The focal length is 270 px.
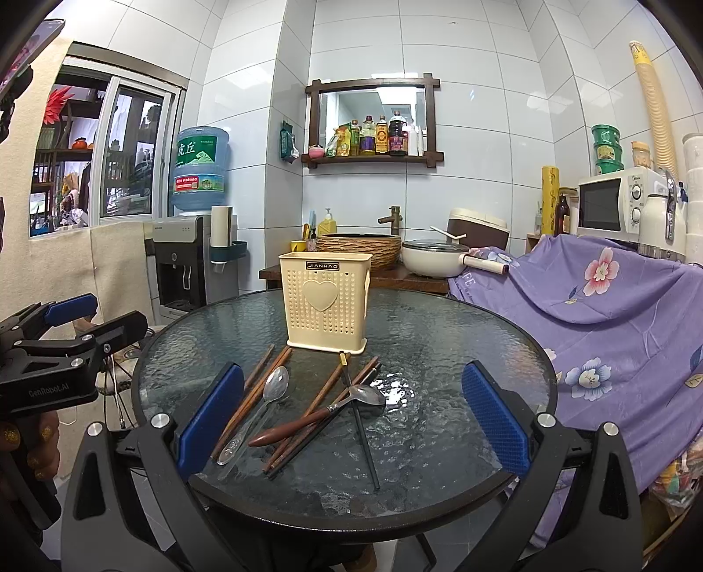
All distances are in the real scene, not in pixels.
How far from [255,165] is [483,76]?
1379 millimetres

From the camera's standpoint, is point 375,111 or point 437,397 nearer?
point 437,397

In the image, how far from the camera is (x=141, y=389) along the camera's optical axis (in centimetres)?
27.6

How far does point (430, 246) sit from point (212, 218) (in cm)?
88.2

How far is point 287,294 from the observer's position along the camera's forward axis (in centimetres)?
43.4

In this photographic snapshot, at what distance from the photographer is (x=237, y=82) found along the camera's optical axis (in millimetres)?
1039

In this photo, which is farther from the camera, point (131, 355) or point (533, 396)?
point (131, 355)

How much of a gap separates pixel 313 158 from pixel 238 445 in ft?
4.656

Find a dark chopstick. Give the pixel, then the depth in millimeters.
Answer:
(361, 428), 262 millimeters

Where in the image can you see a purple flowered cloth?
(615, 308)

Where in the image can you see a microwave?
(615, 205)

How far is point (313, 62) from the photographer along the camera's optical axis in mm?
1294

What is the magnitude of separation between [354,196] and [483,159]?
2.460 ft

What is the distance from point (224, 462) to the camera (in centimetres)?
19.4

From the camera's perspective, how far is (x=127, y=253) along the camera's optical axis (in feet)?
2.915

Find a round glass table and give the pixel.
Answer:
[439,343]

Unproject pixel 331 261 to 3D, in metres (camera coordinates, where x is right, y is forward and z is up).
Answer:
(-0.028, 0.403, 0.033)

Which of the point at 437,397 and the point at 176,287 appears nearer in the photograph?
the point at 437,397

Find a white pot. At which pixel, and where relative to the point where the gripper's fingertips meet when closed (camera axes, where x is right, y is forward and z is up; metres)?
(433,262), offset (0.306, 0.848, 0.118)

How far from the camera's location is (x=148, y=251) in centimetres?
100.2

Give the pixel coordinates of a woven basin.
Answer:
[358,247]

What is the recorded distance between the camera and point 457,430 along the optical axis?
9.85 inches

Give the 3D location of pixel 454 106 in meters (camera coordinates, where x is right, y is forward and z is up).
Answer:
(0.575, 1.185, 0.980)
